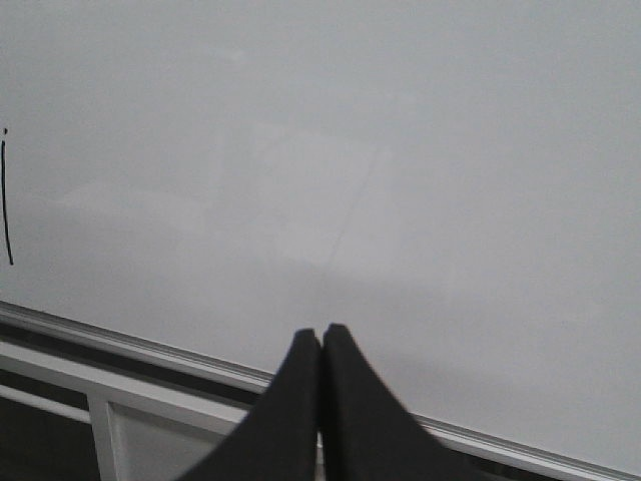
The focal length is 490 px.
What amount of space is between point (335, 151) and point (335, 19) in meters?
0.069

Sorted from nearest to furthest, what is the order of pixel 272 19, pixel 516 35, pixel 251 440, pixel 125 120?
1. pixel 251 440
2. pixel 516 35
3. pixel 272 19
4. pixel 125 120

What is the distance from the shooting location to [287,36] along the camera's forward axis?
26.4 cm

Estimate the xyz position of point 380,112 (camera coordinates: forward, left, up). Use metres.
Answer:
(0.267, -0.030, 0.064)

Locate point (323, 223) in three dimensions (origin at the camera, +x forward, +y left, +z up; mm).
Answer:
(300, 1, 4)

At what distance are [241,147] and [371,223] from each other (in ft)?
0.295

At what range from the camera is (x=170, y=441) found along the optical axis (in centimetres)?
43.0

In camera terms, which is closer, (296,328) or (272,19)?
(272,19)

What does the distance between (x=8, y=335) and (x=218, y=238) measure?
244 millimetres

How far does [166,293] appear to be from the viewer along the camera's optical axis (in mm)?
352

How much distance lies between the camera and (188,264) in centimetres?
33.7

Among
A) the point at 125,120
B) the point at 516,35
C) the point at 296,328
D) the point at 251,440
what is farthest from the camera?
the point at 296,328

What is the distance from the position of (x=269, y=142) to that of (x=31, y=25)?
161mm

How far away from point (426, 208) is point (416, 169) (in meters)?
0.024

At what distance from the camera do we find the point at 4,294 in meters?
0.398

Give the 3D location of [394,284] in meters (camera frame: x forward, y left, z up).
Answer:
(0.304, -0.043, -0.034)

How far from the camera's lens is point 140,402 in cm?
40.2

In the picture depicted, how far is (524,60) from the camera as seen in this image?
0.242 meters

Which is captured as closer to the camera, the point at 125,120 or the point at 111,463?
the point at 125,120

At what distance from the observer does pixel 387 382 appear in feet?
1.096

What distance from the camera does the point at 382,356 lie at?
32.6cm

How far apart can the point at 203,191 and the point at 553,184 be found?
8.03 inches

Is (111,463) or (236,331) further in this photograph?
(111,463)
